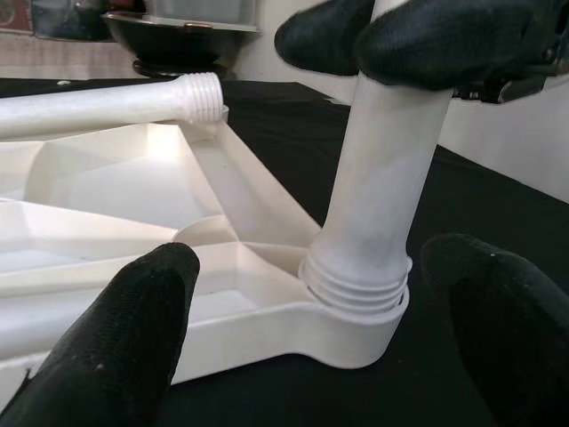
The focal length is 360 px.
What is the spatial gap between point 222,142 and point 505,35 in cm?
33.0

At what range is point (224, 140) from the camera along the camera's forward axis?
39.9cm

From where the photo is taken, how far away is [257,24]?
937 mm

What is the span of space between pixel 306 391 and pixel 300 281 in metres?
0.051

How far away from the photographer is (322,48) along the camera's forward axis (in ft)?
0.434

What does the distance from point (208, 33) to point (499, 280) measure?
929 millimetres

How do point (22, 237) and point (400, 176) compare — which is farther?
point (22, 237)

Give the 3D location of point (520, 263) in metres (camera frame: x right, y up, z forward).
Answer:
(0.047, -0.011, 0.075)

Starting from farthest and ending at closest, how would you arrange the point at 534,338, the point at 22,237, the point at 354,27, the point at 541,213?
the point at 541,213
the point at 22,237
the point at 354,27
the point at 534,338

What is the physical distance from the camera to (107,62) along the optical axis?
1.010 metres

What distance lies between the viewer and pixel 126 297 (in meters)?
0.069

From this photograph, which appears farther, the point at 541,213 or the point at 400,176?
the point at 541,213

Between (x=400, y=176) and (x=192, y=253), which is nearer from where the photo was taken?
(x=192, y=253)

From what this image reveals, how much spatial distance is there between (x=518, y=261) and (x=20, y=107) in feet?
1.254

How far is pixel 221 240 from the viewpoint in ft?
0.723

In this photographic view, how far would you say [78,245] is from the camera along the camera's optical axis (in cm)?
21.6

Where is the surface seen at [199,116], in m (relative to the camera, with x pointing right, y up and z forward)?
(-0.090, 0.096, 0.378)

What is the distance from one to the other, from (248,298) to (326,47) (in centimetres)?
13.4

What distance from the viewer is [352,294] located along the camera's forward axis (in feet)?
0.564

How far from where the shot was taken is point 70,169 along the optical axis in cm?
31.9

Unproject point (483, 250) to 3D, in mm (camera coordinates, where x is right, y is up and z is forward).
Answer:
(44, -9, 83)

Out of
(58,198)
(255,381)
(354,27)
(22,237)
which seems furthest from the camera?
(58,198)

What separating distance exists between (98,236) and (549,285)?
216mm
